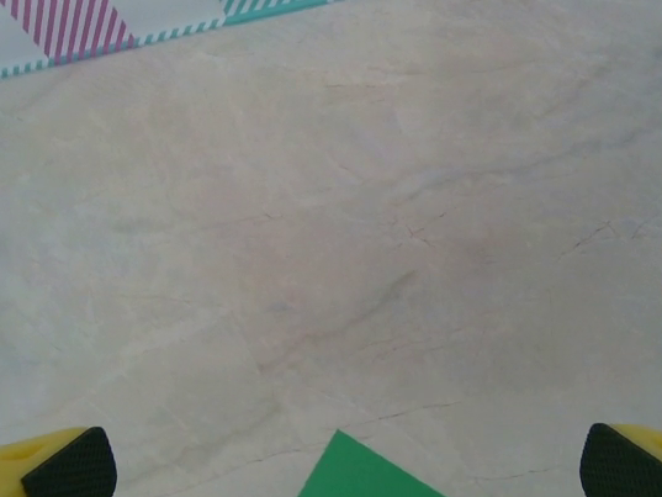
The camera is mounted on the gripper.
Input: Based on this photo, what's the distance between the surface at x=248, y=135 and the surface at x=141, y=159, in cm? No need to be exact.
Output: 8
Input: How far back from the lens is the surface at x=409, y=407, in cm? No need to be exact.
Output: 22
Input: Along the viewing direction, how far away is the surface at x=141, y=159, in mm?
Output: 343
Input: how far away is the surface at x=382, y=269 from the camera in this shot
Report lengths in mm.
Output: 259
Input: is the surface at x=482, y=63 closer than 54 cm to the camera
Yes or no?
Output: yes
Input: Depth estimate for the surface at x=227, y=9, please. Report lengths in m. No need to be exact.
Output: 0.41
